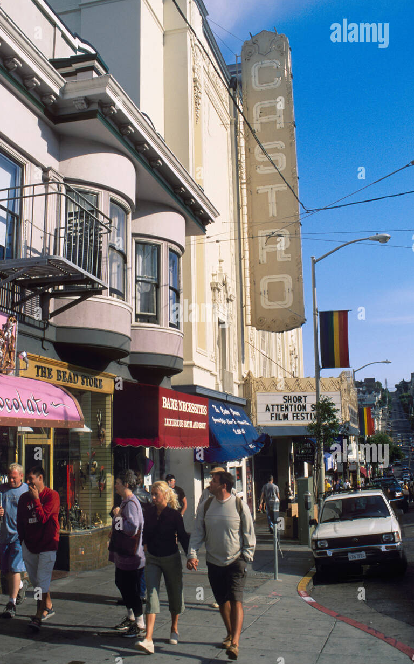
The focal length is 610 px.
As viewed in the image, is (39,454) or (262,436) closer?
(39,454)

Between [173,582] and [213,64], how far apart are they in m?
19.4

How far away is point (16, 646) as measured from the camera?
6182 millimetres

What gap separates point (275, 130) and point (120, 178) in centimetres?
1207

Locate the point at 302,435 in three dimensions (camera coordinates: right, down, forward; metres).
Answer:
(3.81, 4.16, 24.51)

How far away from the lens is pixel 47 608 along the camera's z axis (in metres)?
7.15

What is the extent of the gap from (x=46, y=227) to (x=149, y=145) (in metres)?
3.35

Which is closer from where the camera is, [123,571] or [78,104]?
[123,571]

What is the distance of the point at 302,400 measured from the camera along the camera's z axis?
77.1ft

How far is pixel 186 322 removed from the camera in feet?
55.9

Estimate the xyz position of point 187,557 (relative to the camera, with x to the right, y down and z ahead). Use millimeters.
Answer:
(-195, 2298, 6222)

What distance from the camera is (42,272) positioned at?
940cm

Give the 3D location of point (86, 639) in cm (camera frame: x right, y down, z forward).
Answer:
(-129, 330, 652)

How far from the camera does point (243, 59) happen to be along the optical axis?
77.1 ft

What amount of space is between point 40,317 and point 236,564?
590 cm

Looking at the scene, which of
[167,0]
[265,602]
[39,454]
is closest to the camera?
[265,602]

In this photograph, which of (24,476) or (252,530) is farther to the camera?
(24,476)

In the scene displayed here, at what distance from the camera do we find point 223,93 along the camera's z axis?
23.1 meters

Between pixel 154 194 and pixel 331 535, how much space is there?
8323 millimetres

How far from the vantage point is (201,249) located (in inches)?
738

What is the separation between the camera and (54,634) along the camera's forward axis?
670 centimetres

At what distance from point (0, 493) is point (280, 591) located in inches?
183

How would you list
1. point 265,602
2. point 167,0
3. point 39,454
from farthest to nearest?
point 167,0, point 39,454, point 265,602
